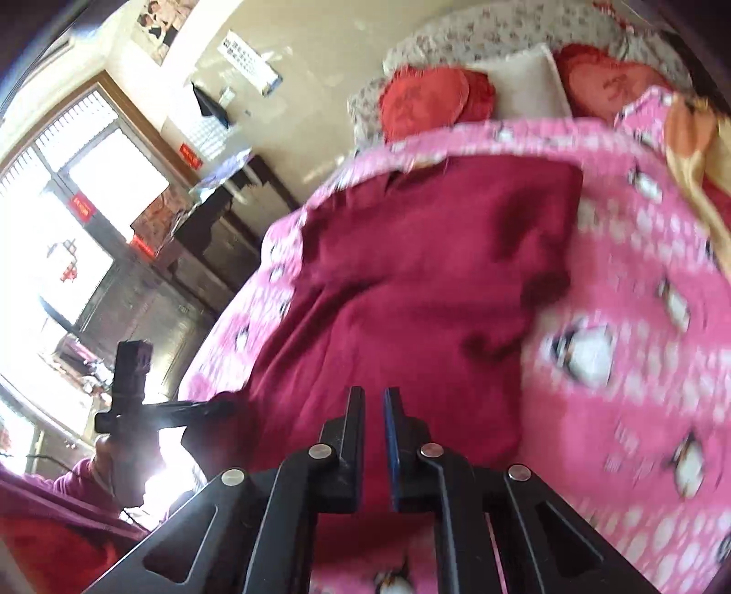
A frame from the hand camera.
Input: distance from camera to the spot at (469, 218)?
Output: 9.4 inches.
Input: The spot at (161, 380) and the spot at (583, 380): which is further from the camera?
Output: The spot at (161, 380).
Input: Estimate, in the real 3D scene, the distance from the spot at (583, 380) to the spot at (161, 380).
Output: 103.1 inches.
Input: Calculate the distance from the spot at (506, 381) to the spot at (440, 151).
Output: 14.9 inches.
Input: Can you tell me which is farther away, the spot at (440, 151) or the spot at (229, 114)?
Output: The spot at (229, 114).
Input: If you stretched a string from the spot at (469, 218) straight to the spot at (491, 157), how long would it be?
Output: 4.6 inches.
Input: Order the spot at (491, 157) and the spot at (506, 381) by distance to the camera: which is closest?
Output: The spot at (506, 381).
